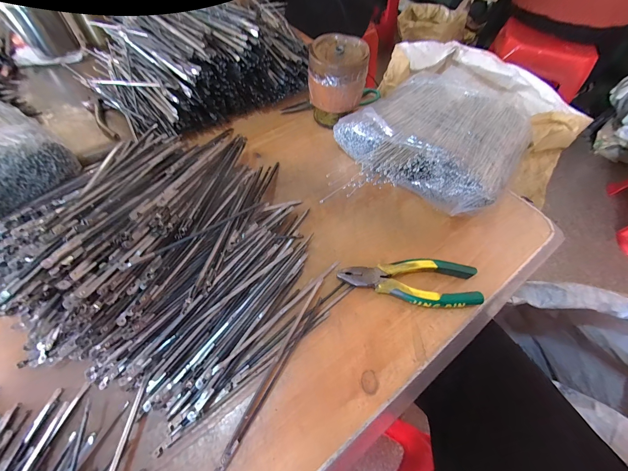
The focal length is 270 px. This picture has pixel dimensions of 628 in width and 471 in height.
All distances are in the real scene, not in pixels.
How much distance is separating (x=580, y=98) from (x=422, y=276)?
2225 millimetres

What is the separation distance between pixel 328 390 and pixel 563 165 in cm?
177.7

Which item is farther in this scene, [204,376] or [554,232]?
[554,232]

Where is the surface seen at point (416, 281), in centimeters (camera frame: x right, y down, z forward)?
(11.9, 5.4, 31.7)

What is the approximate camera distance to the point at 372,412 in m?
0.251

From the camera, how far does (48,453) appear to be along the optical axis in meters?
0.223

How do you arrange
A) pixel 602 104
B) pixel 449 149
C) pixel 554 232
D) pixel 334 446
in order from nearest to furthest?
pixel 334 446 < pixel 449 149 < pixel 554 232 < pixel 602 104

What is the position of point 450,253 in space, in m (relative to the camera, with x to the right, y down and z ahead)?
(0.171, 0.022, 0.343)

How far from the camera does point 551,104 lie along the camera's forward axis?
43.5 cm

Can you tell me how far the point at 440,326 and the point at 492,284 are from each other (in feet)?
0.283

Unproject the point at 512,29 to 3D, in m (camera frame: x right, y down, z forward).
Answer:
(0.793, -0.822, 1.094)

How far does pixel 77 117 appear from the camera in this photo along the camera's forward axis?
44.6cm

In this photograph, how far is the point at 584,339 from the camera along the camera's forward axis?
0.609m

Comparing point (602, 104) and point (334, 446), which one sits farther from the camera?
point (602, 104)

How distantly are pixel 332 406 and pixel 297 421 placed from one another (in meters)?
0.034

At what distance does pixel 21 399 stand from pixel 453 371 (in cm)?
45.3

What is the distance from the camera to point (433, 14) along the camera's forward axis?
157.3cm

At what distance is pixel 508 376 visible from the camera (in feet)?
1.083

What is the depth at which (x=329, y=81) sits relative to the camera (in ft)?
1.254

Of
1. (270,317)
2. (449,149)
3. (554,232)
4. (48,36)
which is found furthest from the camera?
(48,36)

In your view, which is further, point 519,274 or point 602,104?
point 602,104

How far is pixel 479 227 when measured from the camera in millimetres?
365

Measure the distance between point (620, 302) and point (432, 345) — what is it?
0.437m
